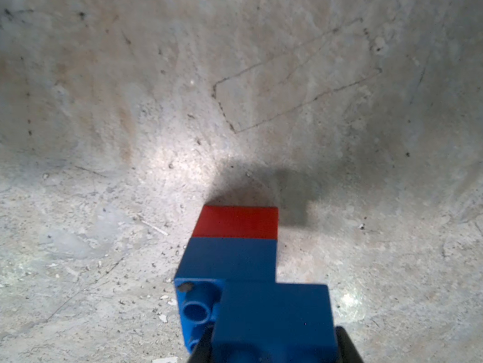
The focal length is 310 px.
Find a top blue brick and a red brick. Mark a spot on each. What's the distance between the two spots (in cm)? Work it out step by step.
Top blue brick: at (274, 320), depth: about 8.5 cm
Red brick: at (238, 222), depth: about 12.0 cm
Gap in the image plane: about 2.3 cm
Depth gap = 12.0 - 8.5 = 3.5 cm
Straight-line distance = sqrt(gap in the image plane^2 + depth gap^2) = sqrt(2.3^2 + 3.5^2) = 4.2 cm
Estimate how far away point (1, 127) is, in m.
0.115
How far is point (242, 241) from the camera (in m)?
0.112
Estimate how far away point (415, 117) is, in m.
0.112
